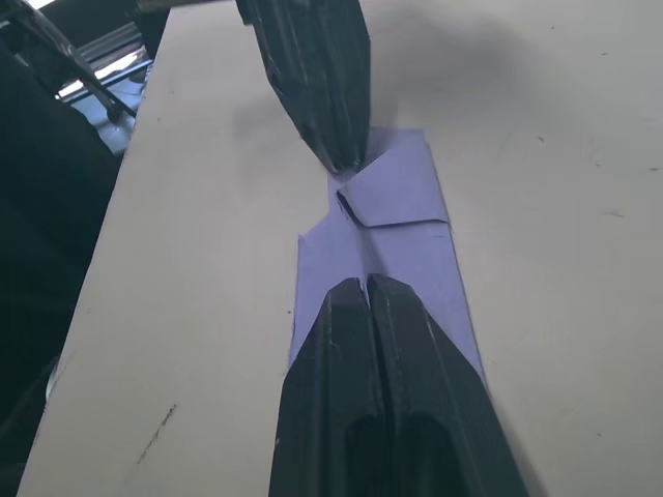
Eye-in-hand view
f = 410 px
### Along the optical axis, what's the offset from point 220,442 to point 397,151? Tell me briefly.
43 mm.

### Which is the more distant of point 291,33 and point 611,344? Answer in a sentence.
It would be point 291,33.

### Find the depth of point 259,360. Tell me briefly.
108 mm, roughly.

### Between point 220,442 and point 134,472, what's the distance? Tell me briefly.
24 mm or so.

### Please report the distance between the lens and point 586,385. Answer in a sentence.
It's about 86 mm away.

